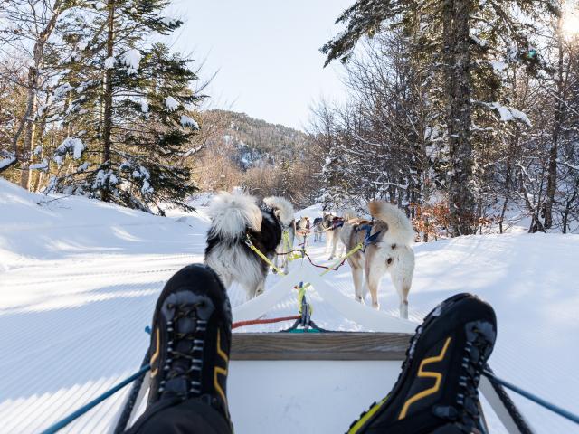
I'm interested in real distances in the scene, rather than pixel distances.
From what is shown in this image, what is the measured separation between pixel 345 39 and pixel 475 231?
630 cm

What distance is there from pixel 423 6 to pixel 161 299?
11.5m

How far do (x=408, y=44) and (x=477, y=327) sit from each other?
12.6m

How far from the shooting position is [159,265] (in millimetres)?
6773

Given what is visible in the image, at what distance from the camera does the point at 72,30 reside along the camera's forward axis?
13297 millimetres

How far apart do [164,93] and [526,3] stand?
1240 centimetres

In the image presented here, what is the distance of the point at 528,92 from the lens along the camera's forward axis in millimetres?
12992

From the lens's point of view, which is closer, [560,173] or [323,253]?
[323,253]

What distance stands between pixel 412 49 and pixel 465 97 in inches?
105

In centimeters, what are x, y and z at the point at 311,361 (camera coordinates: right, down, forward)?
(11, 69, 170)

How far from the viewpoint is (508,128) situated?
11203 mm

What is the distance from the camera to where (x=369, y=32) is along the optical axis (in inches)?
378

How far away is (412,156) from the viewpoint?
14.2 metres

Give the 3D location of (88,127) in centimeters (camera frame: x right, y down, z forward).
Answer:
(-778, -348, 1369)

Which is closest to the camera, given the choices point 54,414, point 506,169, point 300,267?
point 54,414

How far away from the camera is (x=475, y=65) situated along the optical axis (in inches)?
357

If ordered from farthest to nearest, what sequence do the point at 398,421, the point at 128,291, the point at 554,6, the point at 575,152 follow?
the point at 575,152 > the point at 554,6 > the point at 128,291 > the point at 398,421

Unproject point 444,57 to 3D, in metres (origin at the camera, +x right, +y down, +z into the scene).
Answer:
(4.01, -4.12, 9.14)

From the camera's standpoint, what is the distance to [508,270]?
199 inches

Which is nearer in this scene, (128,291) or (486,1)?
(128,291)

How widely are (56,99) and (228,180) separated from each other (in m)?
35.6

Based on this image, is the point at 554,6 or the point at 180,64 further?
the point at 180,64

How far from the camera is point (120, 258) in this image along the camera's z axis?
23.8 feet
